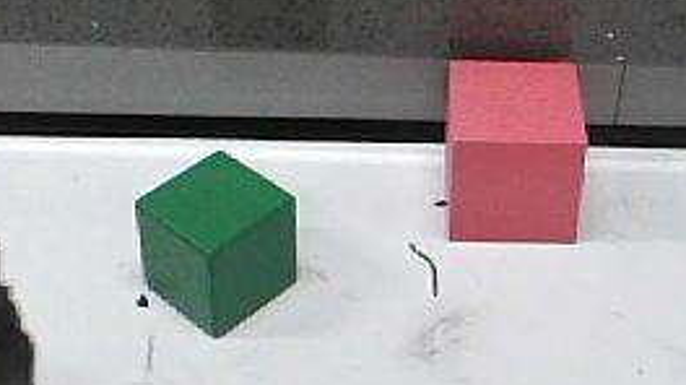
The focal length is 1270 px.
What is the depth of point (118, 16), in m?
0.600
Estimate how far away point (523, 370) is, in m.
0.522
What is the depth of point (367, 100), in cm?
63.2
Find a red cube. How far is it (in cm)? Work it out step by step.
Position in the image: (513, 113)
Opposite edges: (517, 63), (517, 240)
Size in the image = 240 - 63 = 177 px
Real size ≈ 8.1 cm
Distance = focal length · real size / size in the image = 1270 · 8.1 / 177 = 58.1 cm
